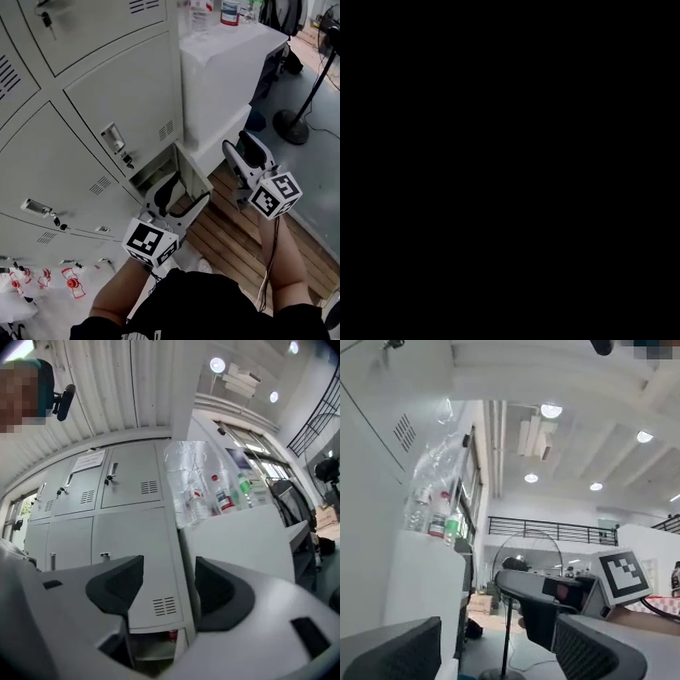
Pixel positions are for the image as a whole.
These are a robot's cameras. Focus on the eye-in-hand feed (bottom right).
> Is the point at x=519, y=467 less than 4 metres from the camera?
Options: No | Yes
No
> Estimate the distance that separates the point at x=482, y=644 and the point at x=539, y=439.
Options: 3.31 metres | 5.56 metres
5.56 metres
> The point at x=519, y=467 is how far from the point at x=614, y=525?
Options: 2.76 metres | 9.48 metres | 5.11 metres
5.11 metres
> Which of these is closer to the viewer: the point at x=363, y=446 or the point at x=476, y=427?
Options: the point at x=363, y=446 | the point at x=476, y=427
the point at x=363, y=446
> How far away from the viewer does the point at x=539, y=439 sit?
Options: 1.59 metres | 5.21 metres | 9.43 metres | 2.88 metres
5.21 metres
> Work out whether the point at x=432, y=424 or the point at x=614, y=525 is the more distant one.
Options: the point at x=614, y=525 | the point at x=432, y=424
the point at x=614, y=525
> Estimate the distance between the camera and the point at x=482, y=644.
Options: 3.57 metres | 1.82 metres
1.82 metres
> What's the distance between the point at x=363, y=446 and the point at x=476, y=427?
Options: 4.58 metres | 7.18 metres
4.58 metres
